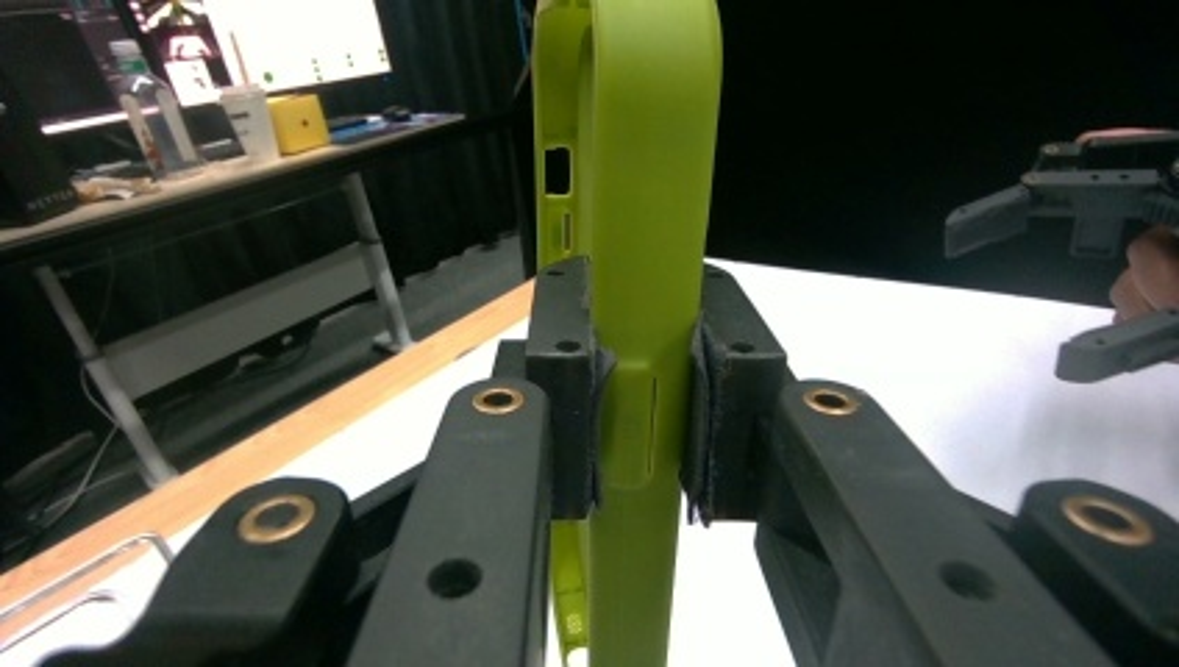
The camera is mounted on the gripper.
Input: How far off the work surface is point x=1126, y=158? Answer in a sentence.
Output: It's 6.4 in up.
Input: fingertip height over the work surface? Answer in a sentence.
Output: The tips are 7.9 in up.
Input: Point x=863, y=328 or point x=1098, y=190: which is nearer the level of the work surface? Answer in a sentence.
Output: It's point x=863, y=328.
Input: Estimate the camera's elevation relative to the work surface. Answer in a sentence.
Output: It's 10.1 in up.
